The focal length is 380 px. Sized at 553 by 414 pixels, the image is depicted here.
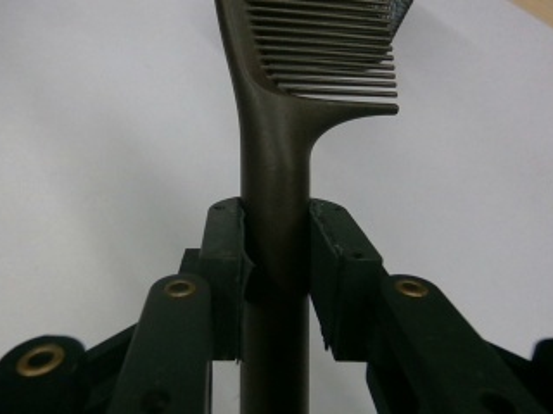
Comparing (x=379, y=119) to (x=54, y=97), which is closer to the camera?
(x=54, y=97)

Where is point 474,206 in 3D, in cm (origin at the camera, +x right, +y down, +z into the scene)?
(12.0, 0.0, 23.9)

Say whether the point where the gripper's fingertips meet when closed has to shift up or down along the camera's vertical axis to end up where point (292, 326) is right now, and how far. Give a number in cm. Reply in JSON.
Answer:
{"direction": "down", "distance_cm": 1.9}

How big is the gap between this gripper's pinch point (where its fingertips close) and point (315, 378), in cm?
9.8

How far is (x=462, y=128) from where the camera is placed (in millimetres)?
267

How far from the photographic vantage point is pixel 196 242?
0.635ft

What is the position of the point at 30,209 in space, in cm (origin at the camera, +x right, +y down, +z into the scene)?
(-12.8, 0.1, 18.3)

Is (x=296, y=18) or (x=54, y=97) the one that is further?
(x=54, y=97)

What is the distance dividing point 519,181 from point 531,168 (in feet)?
0.057

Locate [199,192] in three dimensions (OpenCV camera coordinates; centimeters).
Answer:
(-4.3, -0.8, 20.7)

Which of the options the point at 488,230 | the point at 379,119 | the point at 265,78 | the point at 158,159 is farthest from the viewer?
the point at 379,119

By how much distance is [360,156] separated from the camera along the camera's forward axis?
24.0 centimetres

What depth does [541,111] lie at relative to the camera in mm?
289

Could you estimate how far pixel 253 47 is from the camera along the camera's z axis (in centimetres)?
8.6

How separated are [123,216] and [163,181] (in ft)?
0.096

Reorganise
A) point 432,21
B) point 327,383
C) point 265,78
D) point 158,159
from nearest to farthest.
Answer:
point 265,78
point 327,383
point 158,159
point 432,21

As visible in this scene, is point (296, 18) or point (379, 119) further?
point (379, 119)

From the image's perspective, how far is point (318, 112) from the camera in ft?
0.290

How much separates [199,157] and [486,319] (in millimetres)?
179

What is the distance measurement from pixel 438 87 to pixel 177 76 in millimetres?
186

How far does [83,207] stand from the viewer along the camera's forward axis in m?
0.190

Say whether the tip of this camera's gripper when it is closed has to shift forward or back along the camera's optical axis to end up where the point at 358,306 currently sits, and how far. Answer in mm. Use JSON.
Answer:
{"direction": "back", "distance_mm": 41}

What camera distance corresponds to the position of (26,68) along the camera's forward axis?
222mm

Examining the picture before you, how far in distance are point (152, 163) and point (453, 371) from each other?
0.190 metres

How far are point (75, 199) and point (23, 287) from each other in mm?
50

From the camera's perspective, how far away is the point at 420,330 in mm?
59

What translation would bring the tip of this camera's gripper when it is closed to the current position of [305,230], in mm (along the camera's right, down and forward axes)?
(8, -3, -26)
